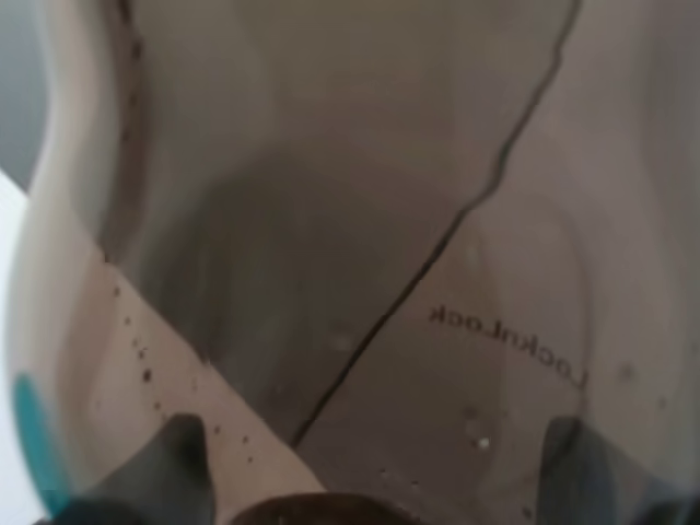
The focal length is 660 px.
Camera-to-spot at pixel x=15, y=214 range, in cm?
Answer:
35.6 cm
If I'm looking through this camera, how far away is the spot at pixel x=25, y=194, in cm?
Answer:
36.8 cm
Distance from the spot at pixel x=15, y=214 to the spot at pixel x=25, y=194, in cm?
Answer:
1.7 cm
